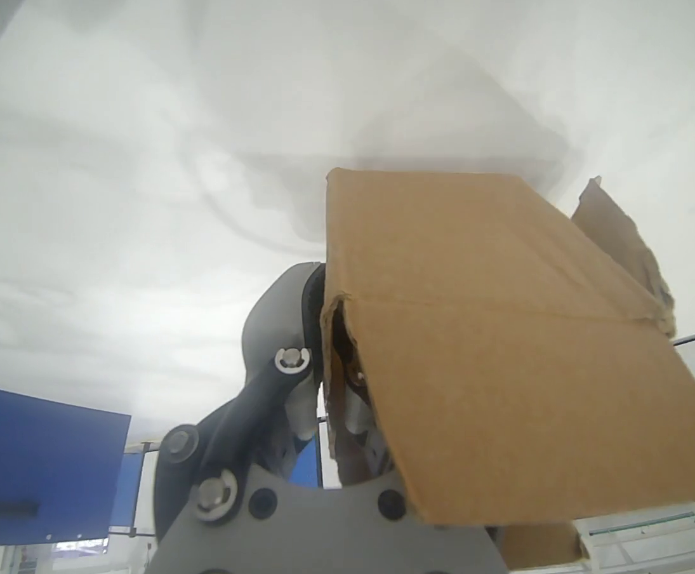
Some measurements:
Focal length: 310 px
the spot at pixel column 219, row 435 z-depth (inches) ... 2.6
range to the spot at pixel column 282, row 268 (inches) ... 7.7
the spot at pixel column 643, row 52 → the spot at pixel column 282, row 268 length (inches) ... 7.7
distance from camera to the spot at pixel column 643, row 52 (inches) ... 4.3
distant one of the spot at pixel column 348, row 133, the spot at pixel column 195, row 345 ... spot at pixel column 195, row 345
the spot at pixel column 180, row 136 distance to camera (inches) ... 4.6
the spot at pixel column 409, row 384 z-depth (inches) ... 2.7
